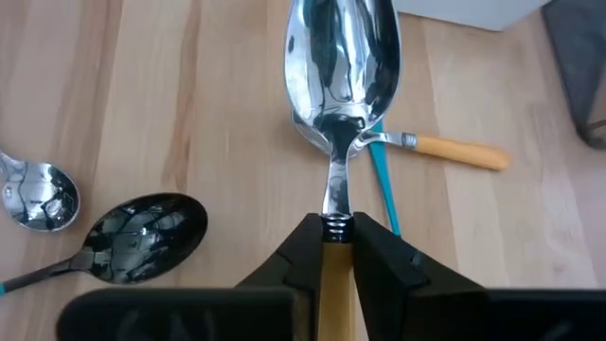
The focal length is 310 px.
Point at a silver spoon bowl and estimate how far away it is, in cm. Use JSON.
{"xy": [41, 195], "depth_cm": 14.8}
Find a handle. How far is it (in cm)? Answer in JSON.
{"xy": [490, 157], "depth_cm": 24.6}
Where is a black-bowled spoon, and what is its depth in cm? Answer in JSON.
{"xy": [146, 236], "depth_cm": 14.8}
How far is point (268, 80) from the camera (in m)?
0.213
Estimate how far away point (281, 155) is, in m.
0.202
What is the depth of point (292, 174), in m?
0.201
